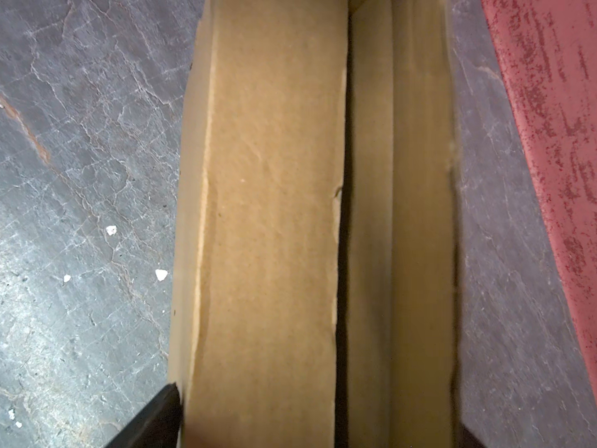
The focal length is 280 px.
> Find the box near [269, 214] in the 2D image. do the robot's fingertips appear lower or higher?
Lower.
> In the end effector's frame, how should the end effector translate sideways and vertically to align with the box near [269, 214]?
Left 0.6 cm and up 5.7 cm.
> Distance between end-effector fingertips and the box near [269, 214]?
About 6.0 cm.
